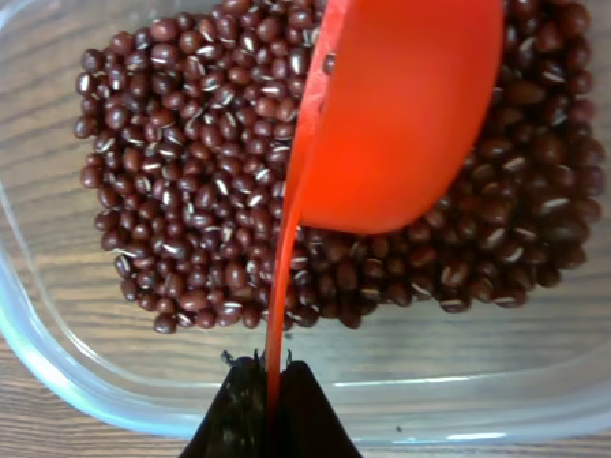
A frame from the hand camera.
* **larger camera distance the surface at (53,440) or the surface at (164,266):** The surface at (53,440).
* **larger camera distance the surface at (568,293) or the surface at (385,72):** The surface at (568,293).
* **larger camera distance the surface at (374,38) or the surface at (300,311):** The surface at (300,311).
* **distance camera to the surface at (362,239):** 12 cm.
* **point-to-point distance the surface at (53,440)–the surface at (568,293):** 26 cm.
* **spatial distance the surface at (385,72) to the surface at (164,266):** 9 cm.
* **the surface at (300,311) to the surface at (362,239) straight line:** 3 cm.
